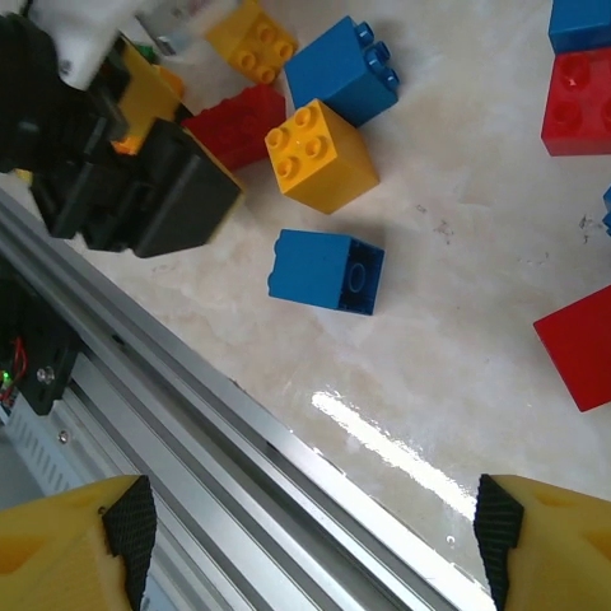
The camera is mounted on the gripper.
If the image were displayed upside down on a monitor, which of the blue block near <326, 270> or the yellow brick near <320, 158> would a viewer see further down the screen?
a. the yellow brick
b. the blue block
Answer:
a. the yellow brick
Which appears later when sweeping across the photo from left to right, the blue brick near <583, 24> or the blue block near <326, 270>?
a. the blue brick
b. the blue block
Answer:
a. the blue brick
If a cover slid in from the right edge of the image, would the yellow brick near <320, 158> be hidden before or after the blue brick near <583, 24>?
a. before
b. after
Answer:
b. after
